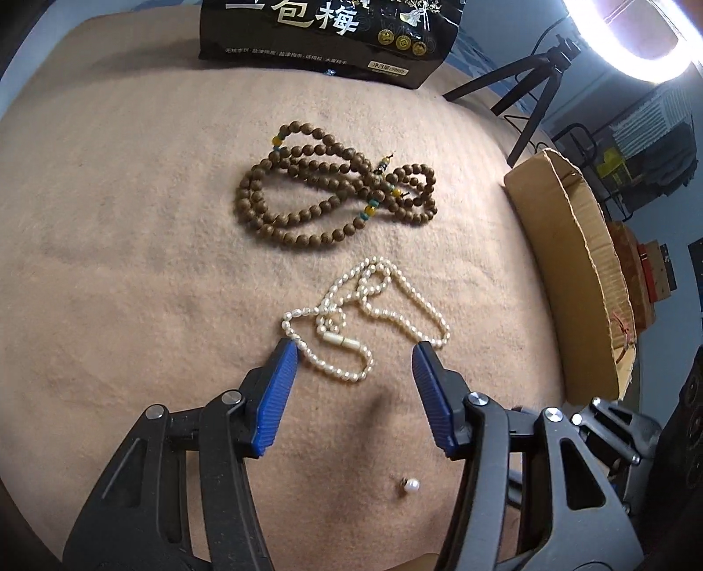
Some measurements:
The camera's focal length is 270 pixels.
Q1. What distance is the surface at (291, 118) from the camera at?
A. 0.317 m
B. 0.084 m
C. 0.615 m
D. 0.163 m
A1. D

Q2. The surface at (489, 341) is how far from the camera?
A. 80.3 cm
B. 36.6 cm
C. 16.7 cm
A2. C

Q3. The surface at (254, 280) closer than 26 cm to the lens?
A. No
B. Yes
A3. B

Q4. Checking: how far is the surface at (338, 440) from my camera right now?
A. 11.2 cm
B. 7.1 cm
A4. A

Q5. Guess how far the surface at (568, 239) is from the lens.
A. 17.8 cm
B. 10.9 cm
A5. A

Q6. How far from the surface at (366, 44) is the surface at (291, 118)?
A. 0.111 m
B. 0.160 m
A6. A

